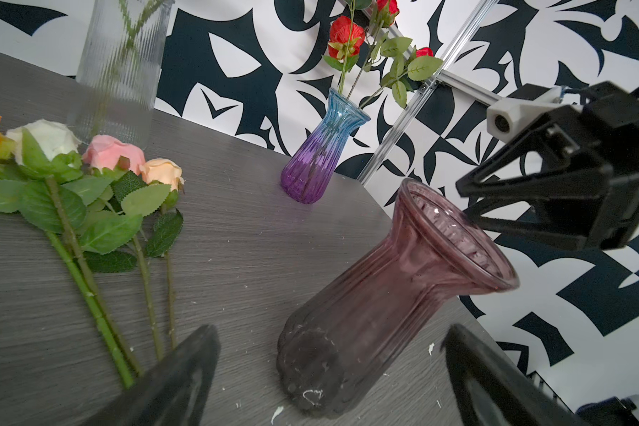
How far is the vase at 384,302 from where the fingertips are? I need it in cm. Roughly is fine.
Around 10 cm
